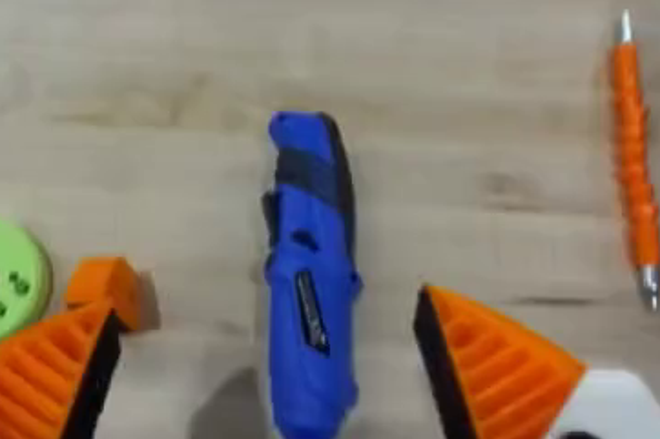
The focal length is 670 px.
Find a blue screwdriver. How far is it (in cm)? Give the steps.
Position in the image: (309, 203)
Endpoints: (269, 301), (355, 298)
Size in pixels = √((355 − 269)² + (301 − 298)²) = 86 px
Actual size ≈ 4.9 cm
Depth = focal length × actual size ÷ size in pixels = 670 × 4.9 ÷ 86 = 38.2 cm
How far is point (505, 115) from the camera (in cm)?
44.4
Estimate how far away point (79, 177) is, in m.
0.440
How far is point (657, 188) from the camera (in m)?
0.427
